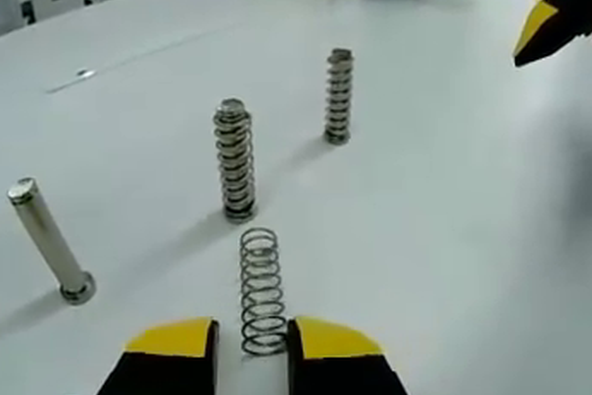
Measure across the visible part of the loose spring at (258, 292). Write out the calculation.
True size ≈ 1.7 cm
Endpoints: (240, 292), (283, 292)
Size in the image = 283 − 240 = 43 px
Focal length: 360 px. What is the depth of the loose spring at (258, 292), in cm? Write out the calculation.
Depth = focal length × true size ÷ size in the image = 360 × 1.7 ÷ 43 = 14.2 cm
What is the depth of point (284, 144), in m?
0.225
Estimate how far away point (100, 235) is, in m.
0.164
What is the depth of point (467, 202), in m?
0.170
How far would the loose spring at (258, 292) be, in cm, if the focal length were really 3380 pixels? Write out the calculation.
Depth = focal length × true size ÷ size in the image = 3380 × 1.7 ÷ 43 = 133.6 cm
